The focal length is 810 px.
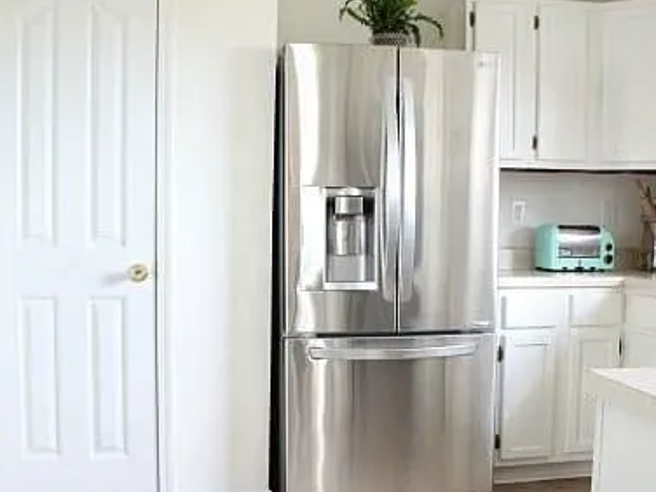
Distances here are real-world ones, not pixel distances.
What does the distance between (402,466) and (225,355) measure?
0.82m

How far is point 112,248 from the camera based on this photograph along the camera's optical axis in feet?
10.1

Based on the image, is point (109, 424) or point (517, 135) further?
point (517, 135)

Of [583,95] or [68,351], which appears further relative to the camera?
[583,95]

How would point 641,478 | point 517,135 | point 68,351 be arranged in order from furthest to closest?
point 517,135 > point 68,351 > point 641,478

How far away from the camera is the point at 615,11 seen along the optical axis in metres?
3.77

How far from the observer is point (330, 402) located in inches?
122

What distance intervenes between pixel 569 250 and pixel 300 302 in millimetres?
1433

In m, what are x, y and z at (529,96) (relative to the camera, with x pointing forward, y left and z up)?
(3.75, -0.93, 0.69)

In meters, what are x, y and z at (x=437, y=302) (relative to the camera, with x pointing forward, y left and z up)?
(3.17, -0.43, -0.22)

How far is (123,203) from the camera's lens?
10.1 ft

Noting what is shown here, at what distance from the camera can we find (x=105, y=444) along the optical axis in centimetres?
311

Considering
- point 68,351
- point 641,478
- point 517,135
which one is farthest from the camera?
point 517,135

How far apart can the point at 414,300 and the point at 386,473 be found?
0.69 meters

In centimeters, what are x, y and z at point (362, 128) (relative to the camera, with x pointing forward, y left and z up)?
(307, -13, 45)

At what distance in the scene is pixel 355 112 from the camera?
307 cm

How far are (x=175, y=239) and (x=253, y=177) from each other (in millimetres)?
388

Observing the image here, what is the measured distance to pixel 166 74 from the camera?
307 centimetres

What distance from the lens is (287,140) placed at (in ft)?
10.0

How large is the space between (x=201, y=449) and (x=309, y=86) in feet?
4.82

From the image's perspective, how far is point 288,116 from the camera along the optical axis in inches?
120

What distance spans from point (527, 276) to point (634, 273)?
651 millimetres
